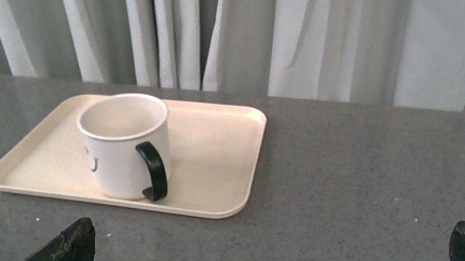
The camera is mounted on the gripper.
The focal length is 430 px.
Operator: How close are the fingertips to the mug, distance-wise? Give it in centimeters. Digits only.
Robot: 43.1
